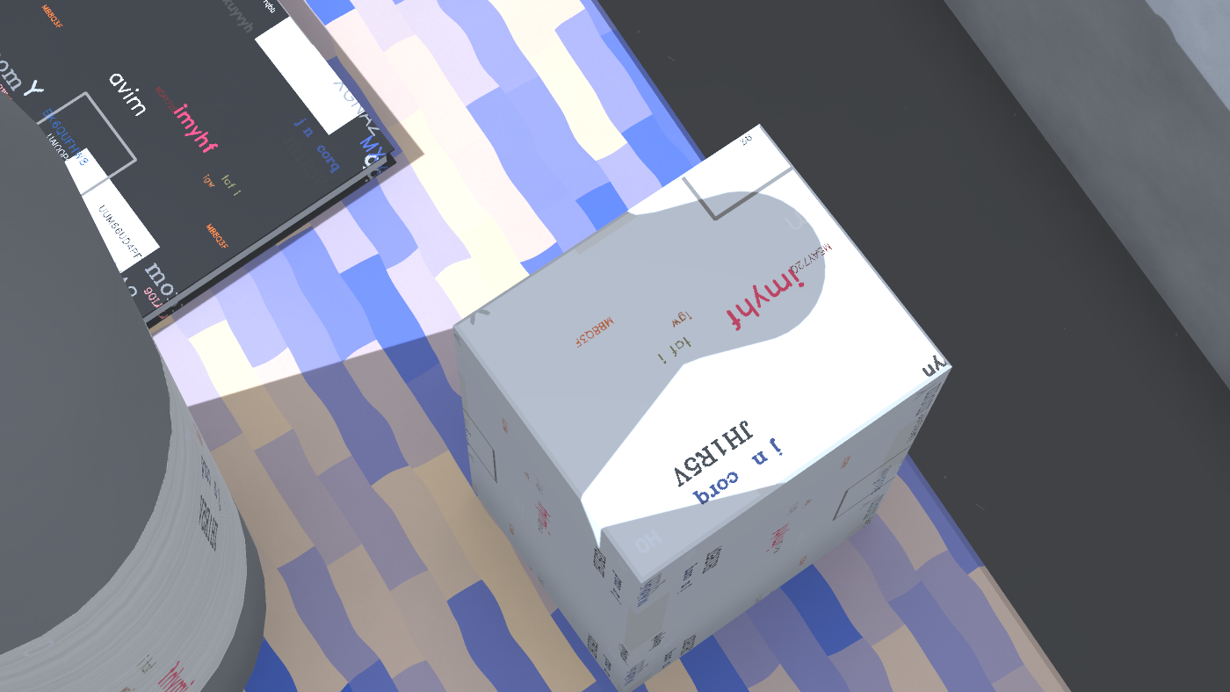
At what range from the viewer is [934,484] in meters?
1.239

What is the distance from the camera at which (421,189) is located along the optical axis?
2.048 feet

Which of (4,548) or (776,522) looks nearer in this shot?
(4,548)

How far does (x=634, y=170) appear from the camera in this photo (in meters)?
0.627

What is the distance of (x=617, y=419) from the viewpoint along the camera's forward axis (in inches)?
18.56

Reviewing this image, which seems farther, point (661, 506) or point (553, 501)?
point (553, 501)

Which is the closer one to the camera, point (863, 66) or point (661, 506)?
point (661, 506)

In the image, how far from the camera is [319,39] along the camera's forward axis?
637 millimetres

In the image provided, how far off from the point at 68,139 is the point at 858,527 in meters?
0.228

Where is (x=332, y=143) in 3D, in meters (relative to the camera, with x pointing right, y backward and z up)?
(-0.074, -0.617, 0.053)

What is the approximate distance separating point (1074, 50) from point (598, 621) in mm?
743

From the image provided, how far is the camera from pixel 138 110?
0.619 metres

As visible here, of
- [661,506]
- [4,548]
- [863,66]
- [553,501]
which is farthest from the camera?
[863,66]

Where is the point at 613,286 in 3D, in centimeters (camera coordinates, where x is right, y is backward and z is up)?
(0.0, -48.0, 1.2)

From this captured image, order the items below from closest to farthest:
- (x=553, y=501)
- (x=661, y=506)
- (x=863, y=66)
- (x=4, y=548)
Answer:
(x=4, y=548) < (x=661, y=506) < (x=553, y=501) < (x=863, y=66)

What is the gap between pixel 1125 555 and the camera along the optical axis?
1229 millimetres

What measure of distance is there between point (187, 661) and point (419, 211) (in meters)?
0.155

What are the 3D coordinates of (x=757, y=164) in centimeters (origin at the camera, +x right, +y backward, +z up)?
(3.0, -49.0, 3.8)

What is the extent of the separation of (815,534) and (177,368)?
0.172 meters

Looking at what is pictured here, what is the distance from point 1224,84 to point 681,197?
2.185 feet

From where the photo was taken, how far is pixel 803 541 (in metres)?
0.552

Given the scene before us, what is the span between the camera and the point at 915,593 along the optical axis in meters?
0.593

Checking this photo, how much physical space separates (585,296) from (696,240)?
2.6 centimetres
